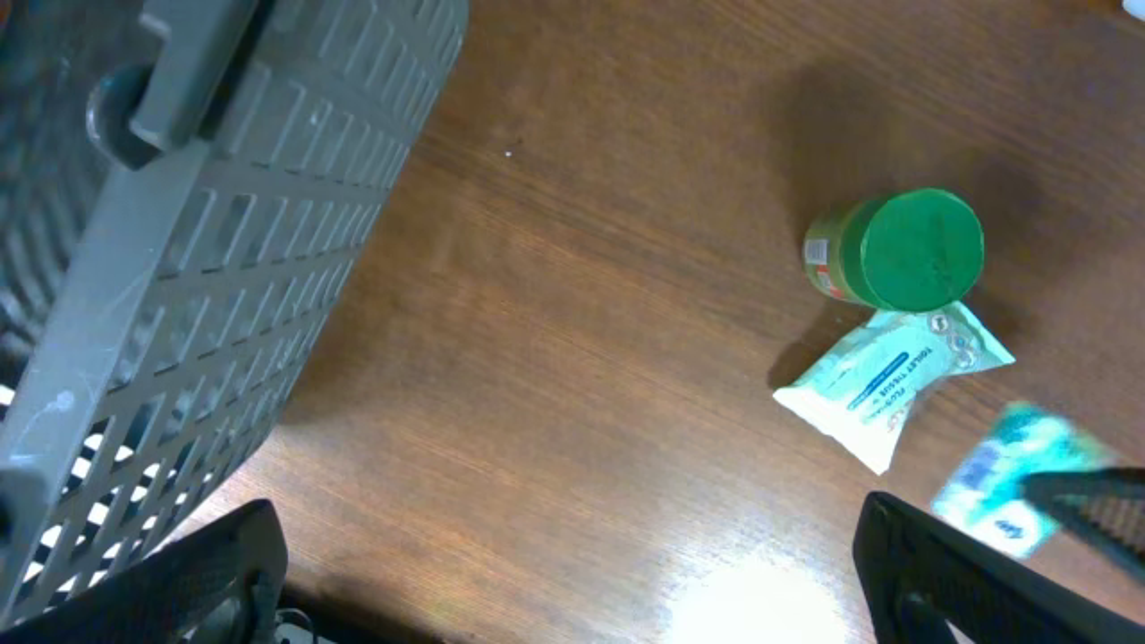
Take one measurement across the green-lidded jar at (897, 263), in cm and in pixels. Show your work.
Physical size ≈ 6.0 cm
Endpoints: (883, 199), (907, 309)
Apparent size = √((907 - 883)² + (309 - 199)²) = 113 px
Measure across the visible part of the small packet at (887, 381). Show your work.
Physical size ≈ 11.5 cm
Endpoints: (827, 433), (970, 311)
Apparent size = √((970 - 827)² + (433 - 311)²) = 188 px
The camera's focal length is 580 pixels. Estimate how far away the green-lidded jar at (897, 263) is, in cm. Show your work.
Depth = focal length · physical size / apparent size = 580 · 6.0 / 113 = 30.8 cm
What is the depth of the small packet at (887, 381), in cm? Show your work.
Depth = focal length · physical size / apparent size = 580 · 11.5 / 188 = 35.5 cm
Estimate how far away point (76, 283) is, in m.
0.15
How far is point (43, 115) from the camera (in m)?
0.37
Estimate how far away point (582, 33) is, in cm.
37.4
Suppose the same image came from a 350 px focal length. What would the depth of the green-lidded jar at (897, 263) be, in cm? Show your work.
Depth = focal length · physical size / apparent size = 350 · 6.0 / 113 = 18.6 cm
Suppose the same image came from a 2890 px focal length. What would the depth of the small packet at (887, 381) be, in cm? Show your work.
Depth = focal length · physical size / apparent size = 2890 · 11.5 / 188 = 176.8 cm
